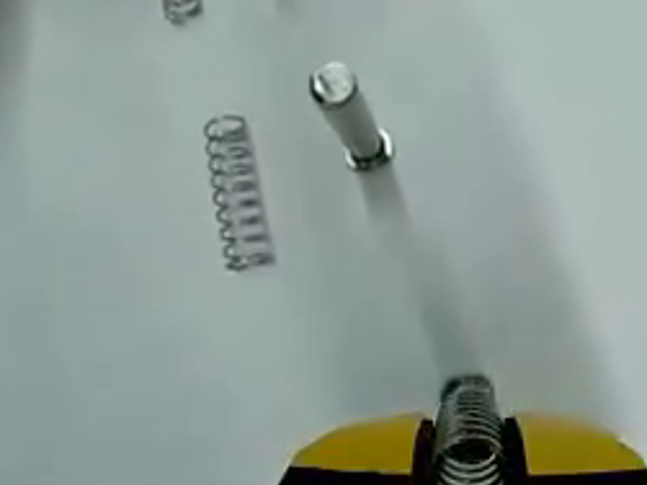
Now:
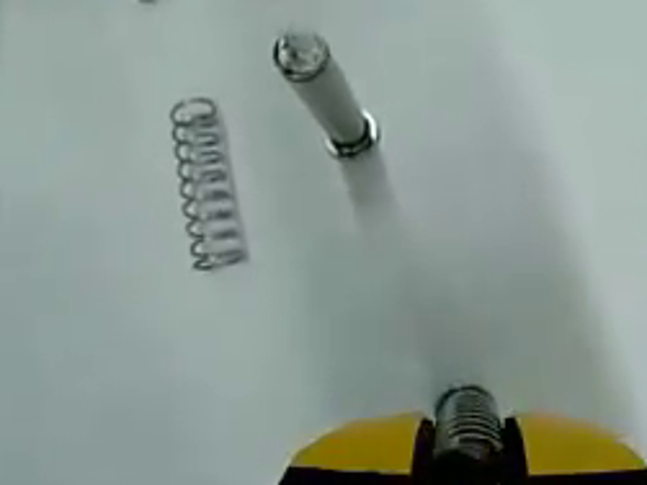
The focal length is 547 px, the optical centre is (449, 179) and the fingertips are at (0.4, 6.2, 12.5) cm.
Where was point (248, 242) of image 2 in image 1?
[274, 246]
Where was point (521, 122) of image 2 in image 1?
[521, 140]
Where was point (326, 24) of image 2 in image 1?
[345, 50]
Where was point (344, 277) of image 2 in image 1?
[358, 281]
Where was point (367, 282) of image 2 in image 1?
[381, 285]
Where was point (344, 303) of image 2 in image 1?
[358, 306]
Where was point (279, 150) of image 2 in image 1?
[303, 163]
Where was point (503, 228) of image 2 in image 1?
[506, 236]
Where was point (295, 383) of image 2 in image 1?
[313, 382]
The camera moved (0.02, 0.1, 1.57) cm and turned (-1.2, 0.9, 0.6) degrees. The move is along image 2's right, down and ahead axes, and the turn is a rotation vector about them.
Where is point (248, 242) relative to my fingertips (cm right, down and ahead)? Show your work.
Same point in image 1: (274, 246)
Lens distortion: too large to triangulate
Estimated depth ≈ 15.6 cm
Right of the camera ≈ -6.1 cm
Down from the camera ≈ 1.9 cm
From the fingertips = (right, down, depth) - fingertips = (-6.1, 1.9, 15.6) - (0.4, 6.2, 12.5) = (-6.5, -4.3, 3.1) cm
Between the fingers? no
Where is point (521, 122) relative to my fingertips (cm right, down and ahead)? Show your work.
Same point in image 1: (521, 140)
Lens distortion: small
With the camera's turn undone = (521, 140) rotated by (1.2, -0.9, -0.6) degrees = (512, 128)
Parallax in x = 512 - 521 = -9 px, too small to triangulate
Estimated depth ≈ 16.3 cm
Right of the camera = (x - centre x) * depth / focal length = (521 - 449) * 16.3 / 547 = 2.1 cm
Down from the camera = (y - centre y) * depth / focal length = (122 - 179) * 16.3 / 547 = -1.7 cm
From the fingertips = (right, down, depth) - fingertips = (2.1, -1.7, 16.3) - (0.4, 6.2, 12.5) = (1.7, -7.9, 3.8) cm
Between the fingers? no
